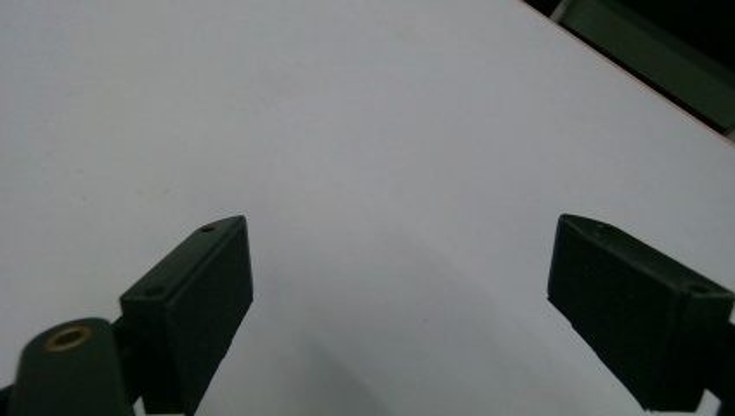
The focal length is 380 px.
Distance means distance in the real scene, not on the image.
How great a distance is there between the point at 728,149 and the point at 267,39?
15.86 inches

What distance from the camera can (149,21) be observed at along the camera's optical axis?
0.705 ft

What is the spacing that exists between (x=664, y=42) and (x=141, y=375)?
1.89m

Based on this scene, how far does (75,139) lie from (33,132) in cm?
1.5

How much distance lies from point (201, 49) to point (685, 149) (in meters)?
0.38

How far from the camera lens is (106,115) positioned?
0.568ft

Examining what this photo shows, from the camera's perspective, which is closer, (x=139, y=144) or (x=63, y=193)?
(x=63, y=193)

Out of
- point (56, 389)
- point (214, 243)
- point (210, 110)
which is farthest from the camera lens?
point (210, 110)

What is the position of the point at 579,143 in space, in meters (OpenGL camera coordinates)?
(0.156, 0.047, -0.274)

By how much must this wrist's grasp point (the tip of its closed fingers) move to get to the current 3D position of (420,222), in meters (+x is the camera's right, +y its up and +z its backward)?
(0.018, -0.001, -0.079)

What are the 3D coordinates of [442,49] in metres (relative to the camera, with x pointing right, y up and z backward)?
(0.058, 0.122, -0.289)

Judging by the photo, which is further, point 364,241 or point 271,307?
point 364,241

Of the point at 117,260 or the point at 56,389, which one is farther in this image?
the point at 117,260

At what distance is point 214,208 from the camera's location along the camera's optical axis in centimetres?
16.3

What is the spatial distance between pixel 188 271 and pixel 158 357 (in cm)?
1.5

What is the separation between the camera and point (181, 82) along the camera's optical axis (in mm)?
197

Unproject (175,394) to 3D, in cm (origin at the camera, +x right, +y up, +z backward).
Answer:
(-3.3, -3.3, -6.5)

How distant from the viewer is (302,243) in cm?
16.6

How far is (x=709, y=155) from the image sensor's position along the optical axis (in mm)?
320

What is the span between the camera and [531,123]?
0.27 m

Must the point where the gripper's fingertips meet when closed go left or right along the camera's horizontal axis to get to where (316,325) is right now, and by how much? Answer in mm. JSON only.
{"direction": "left", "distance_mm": 29}

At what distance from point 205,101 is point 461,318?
166mm

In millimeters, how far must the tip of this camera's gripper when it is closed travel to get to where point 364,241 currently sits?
65

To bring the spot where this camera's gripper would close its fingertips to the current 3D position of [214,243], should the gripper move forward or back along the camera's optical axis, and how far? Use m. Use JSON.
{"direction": "back", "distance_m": 0.032}

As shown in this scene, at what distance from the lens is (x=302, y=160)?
0.628 ft

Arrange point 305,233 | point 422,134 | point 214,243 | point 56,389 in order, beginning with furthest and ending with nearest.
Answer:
point 422,134 > point 305,233 > point 214,243 > point 56,389

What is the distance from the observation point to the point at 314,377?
139 mm
